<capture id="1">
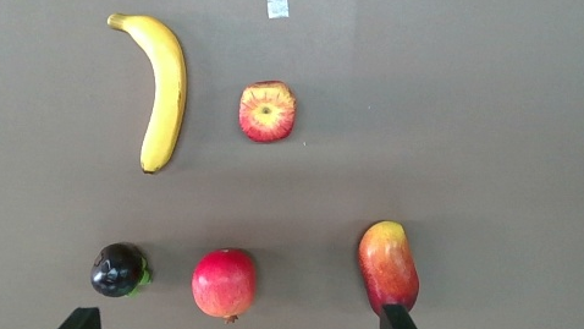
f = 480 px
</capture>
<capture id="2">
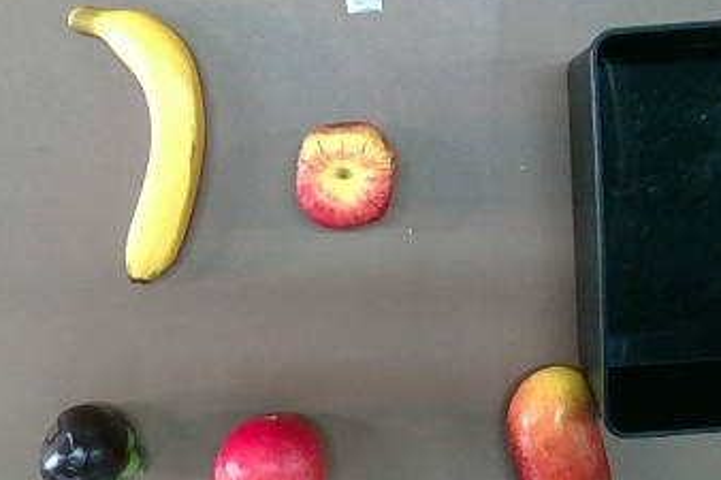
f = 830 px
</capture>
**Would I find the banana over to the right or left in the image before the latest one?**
left

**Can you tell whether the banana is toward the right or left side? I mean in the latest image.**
left

